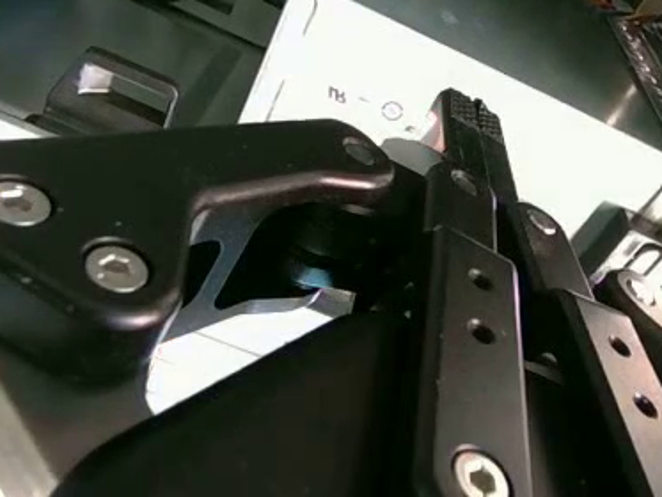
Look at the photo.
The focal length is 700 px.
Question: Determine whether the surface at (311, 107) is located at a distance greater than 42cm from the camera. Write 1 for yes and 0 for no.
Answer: 0

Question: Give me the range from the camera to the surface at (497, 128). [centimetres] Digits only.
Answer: 15.9

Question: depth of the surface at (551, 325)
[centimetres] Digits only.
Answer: 9.9

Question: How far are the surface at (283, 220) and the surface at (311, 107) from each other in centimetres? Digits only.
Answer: 11.0

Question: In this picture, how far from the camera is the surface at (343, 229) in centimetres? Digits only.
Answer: 11.4

